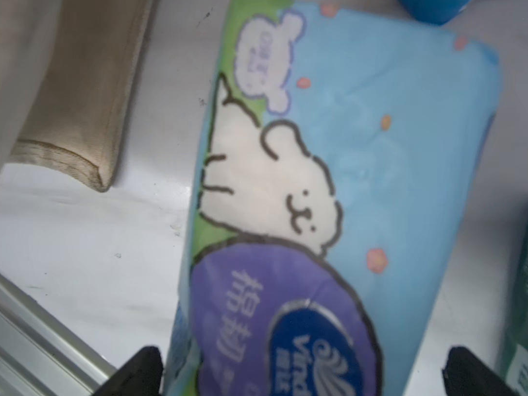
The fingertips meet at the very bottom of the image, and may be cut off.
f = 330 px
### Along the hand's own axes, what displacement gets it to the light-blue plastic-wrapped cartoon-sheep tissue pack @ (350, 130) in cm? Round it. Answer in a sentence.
Move the gripper 1 cm to the right, 7 cm up and 0 cm back.

